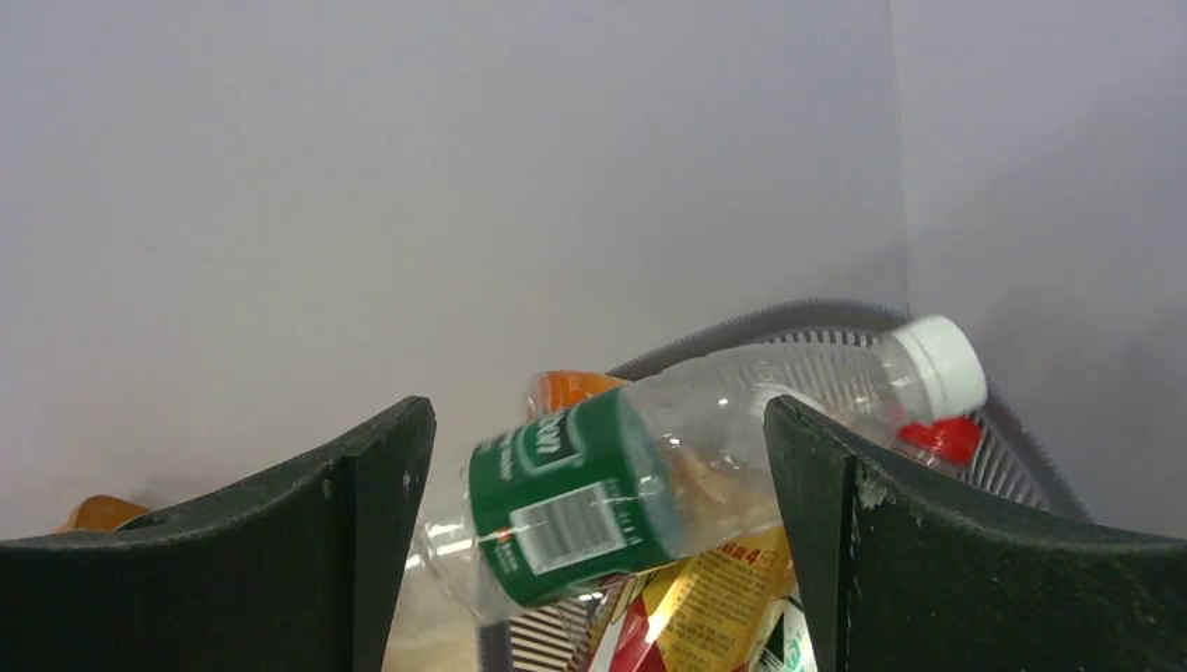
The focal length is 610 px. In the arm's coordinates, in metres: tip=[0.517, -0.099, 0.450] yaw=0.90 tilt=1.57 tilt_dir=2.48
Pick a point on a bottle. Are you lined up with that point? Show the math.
Bottle: at (624, 483)
Spot straight below the gripper: (721, 548)
Error right in the picture ≈ -0.005 m
Error up in the picture ≈ -0.008 m, ignoring height (the point only appears above the landing spot because of the viewpoint)
Picture right, in the arm's axes = (cos(yaw), sin(yaw)) = (cos(0.90), sin(0.90)) = (0.622, 0.783)
Picture up, in the arm's axes = (-sin(yaw), cos(yaw)) = (-0.783, 0.622)
Move = error right · picture right + error up · picture up = -0.005 · (0.622, 0.783) + (-0.008) · (-0.783, 0.622) = (0.003, -0.009) m
Target = tip + move = (0.517, -0.099) + (0.003, -0.009) = (0.520, -0.108) m
Length of the move = √(0.003² + (-0.009)²) = 0.009 m
Lined up (within 0.02 m)? 0.009 < 0.02, so yes
